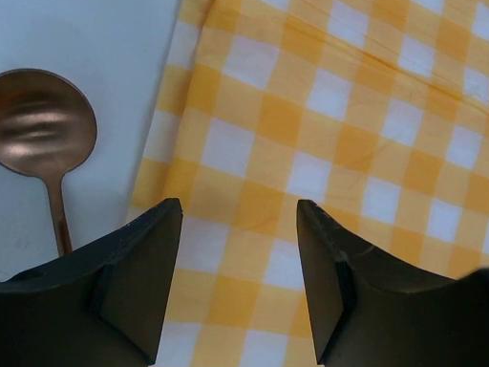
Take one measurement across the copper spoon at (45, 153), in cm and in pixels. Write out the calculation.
Real size ≈ 4.2 cm
Edges: (19, 173), (95, 118)
Size in pixels = sqrt((95 - 19)^2 + (173 - 118)^2) = 94 px
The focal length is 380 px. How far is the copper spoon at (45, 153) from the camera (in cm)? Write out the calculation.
Depth = focal length * real size / size in pixels = 380 * 4.2 / 94 = 17.0 cm
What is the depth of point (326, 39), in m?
0.219
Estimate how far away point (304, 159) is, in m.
0.213
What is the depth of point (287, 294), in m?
0.211
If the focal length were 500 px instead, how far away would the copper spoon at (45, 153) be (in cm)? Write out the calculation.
Depth = focal length * real size / size in pixels = 500 * 4.2 / 94 = 22.3 cm
